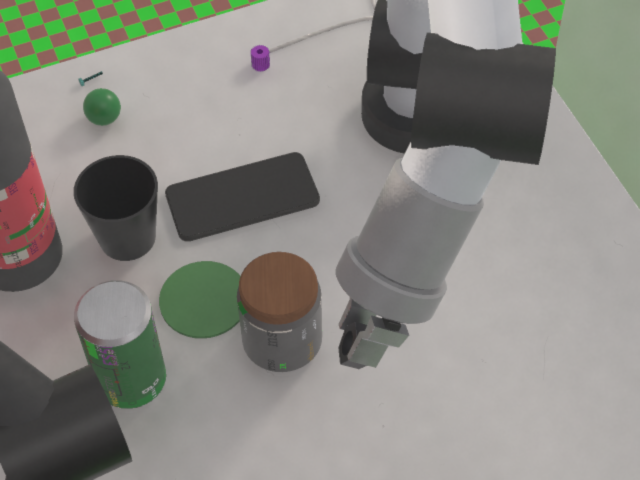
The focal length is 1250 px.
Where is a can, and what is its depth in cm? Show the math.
Location: (121, 342)
Opposite edges: (85, 353), (157, 335)
Size in the image = sqrt((157 - 85)^2 + (353 - 335)^2) = 74 px
Real size: about 6.3 cm
Depth = focal length * real size / size in the image = 1250 * 6.3 / 74 = 106.4 cm
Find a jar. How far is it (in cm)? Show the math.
Location: (280, 311)
Opposite edges: (279, 252), (279, 371)
Size in the image = 371 - 252 = 119 px
Real size: about 11.4 cm
Depth = focal length * real size / size in the image = 1250 * 11.4 / 119 = 119.7 cm
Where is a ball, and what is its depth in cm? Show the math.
Location: (101, 106)
Opposite edges: (83, 107), (120, 107)
Size in the image = 120 - 83 = 37 px
Real size: about 3.8 cm
Depth = focal length * real size / size in the image = 1250 * 3.8 / 37 = 128.4 cm
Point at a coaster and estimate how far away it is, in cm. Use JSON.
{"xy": [201, 299], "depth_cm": 121.0}
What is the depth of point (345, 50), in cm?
140.1
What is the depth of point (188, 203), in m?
1.271
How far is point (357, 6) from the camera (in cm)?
144.0
